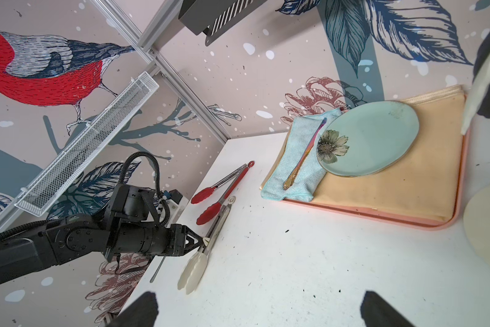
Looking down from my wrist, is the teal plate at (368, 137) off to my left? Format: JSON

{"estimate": false}

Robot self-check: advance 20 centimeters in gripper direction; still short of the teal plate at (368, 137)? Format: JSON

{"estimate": true}

